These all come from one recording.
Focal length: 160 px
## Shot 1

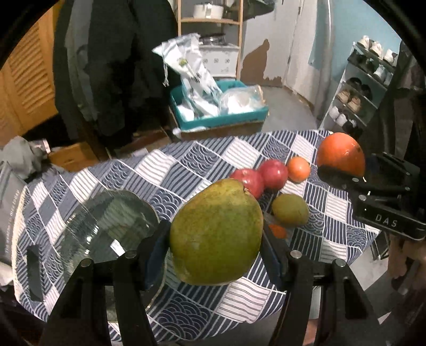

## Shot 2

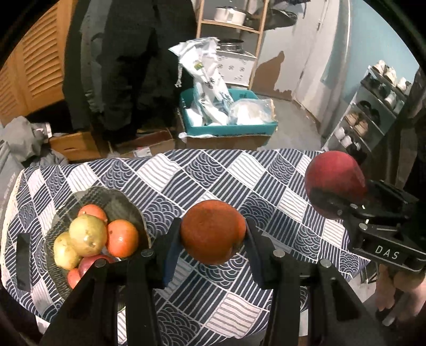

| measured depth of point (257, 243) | 0.084 m |
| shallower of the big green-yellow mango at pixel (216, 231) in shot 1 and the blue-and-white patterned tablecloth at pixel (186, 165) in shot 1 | the big green-yellow mango |
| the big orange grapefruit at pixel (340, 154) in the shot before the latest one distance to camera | 0.125 m |
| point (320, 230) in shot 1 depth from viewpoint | 0.295 m |
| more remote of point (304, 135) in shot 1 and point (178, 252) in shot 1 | point (304, 135) in shot 1 |
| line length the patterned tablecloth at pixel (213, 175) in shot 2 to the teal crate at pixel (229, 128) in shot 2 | 0.235 m |
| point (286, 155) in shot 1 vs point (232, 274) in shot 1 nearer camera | point (232, 274) in shot 1 |
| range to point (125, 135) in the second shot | 0.721 m |
